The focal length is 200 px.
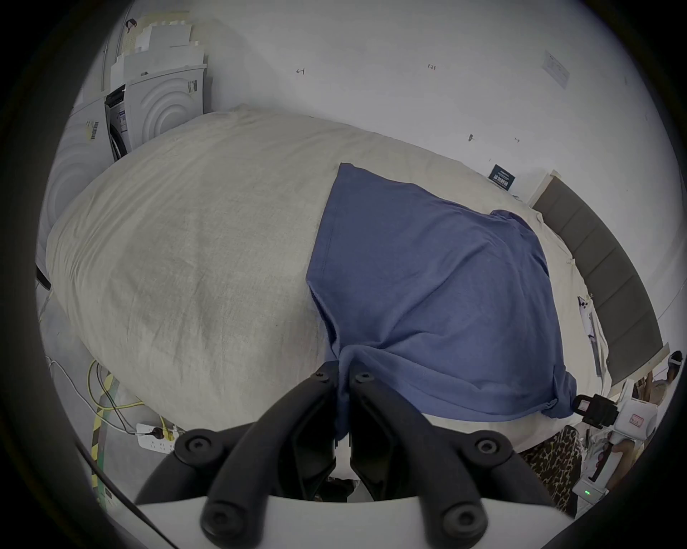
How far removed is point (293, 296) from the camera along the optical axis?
21.7 centimetres

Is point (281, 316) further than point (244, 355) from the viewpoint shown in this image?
Yes

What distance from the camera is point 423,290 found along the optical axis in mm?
255

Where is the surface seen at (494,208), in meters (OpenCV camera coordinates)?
(0.535, -0.239, 0.568)

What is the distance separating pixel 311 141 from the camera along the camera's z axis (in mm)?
519

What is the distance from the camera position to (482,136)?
0.769m

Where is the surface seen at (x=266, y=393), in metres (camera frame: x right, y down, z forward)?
(-0.069, 0.105, 0.152)

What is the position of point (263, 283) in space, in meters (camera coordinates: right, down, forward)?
(-0.090, 0.010, 0.217)

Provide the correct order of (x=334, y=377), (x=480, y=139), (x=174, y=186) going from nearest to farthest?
(x=334, y=377), (x=174, y=186), (x=480, y=139)

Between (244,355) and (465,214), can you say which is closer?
(244,355)

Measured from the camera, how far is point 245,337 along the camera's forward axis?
0.583 ft

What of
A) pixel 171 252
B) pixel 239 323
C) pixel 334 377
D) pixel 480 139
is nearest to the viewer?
pixel 334 377

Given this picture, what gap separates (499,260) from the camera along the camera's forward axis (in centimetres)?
35.5

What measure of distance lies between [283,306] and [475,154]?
1267 mm

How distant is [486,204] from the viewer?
0.564 m

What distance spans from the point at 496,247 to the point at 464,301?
23.2 centimetres

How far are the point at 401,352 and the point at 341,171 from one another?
0.381 meters

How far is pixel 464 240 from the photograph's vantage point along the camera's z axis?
357 mm

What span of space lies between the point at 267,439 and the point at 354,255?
241mm

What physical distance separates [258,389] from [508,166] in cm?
147.1

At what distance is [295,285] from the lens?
0.740ft

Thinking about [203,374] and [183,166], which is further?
[183,166]

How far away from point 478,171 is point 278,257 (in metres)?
1.258
